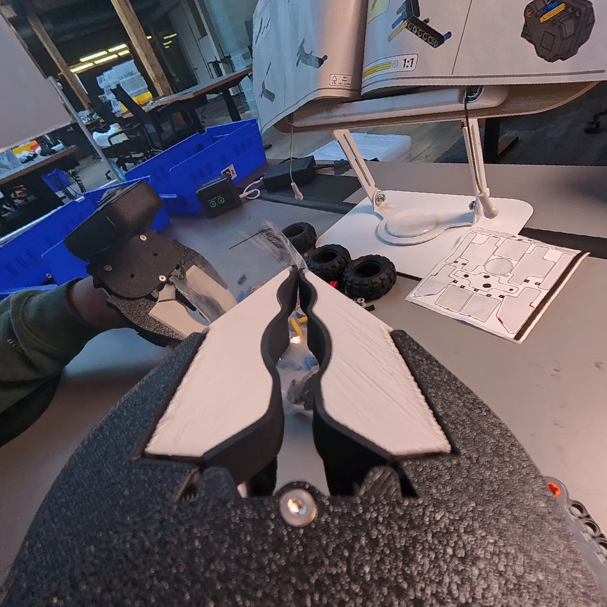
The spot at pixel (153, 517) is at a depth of 50 mm.
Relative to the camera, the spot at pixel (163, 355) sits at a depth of 374 mm.
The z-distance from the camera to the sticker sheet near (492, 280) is 301 mm.
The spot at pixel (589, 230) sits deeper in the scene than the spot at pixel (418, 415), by 245 mm.
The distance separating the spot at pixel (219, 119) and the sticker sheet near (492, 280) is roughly 5472 mm.
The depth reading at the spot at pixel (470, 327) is 277 mm.
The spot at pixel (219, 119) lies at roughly 4796 mm from the camera.
